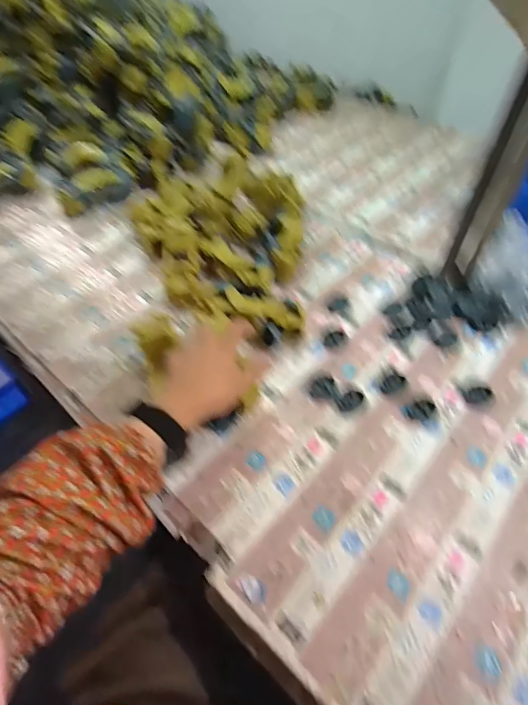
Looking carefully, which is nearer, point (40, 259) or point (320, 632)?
point (320, 632)

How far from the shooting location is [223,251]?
68.7 cm

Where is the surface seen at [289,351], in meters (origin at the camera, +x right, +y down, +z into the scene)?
(0.038, -0.001, 0.613)

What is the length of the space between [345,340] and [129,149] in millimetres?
660

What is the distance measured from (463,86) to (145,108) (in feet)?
5.186

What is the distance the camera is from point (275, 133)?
1099mm

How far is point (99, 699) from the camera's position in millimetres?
385

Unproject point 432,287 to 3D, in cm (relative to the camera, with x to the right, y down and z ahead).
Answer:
(27.7, -10.7, 67.4)

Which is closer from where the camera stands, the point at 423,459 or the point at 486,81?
the point at 423,459

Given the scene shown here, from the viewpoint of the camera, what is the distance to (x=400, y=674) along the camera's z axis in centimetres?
37.4

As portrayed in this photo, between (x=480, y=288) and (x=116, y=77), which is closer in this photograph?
(x=480, y=288)

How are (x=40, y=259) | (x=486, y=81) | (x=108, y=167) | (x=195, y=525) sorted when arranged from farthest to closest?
(x=486, y=81)
(x=108, y=167)
(x=40, y=259)
(x=195, y=525)

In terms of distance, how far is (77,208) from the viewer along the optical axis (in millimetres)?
833

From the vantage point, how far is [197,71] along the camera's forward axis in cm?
103.7

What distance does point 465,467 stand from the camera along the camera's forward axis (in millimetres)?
500

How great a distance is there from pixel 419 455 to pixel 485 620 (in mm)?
175

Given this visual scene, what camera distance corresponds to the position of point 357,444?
0.513 meters

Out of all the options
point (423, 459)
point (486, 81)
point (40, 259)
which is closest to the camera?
point (423, 459)

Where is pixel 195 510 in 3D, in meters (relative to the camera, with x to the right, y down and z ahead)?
(-0.077, 0.179, 0.464)

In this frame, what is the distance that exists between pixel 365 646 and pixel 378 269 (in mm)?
552

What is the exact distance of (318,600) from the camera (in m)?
0.407

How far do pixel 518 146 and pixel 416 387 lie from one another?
33.7 centimetres

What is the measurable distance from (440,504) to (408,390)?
14.8 cm
